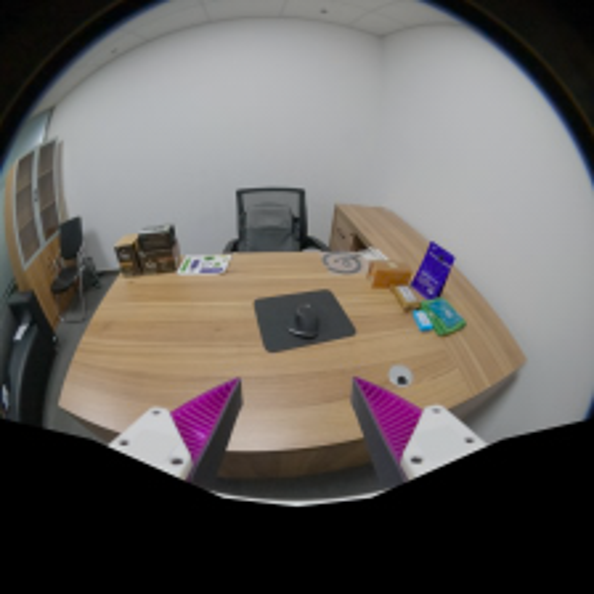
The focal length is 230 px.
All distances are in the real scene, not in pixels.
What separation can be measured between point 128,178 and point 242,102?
3.877ft

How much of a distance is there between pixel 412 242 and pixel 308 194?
103.0cm

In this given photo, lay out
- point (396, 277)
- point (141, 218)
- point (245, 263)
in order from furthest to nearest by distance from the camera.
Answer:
point (141, 218) → point (245, 263) → point (396, 277)

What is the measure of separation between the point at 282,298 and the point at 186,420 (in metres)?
0.623

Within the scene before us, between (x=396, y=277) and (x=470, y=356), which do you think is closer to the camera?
(x=470, y=356)

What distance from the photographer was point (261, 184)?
5.715 feet

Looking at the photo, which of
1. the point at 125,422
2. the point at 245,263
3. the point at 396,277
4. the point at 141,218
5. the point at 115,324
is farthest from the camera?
the point at 141,218

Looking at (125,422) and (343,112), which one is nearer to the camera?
(125,422)

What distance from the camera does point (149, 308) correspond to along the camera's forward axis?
0.628 m

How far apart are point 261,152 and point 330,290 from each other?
1435 millimetres

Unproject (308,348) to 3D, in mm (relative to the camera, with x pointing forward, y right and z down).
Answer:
(574, 29, 132)

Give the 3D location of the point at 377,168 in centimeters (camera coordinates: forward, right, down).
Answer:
(175.1, 71.5, -113.5)

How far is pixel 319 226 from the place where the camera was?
2050 mm

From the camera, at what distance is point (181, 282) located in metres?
0.748

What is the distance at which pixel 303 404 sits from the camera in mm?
453

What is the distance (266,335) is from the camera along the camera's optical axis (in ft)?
1.950

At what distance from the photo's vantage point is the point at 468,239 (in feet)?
3.078

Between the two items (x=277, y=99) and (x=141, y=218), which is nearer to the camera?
(x=277, y=99)

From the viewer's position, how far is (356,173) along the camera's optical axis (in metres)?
1.772

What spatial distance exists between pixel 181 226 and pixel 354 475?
7.345 feet

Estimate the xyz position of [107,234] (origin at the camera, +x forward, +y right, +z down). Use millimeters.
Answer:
(1675, -1925, -622)

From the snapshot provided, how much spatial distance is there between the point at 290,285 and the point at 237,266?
8.82 inches

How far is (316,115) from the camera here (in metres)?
1.421
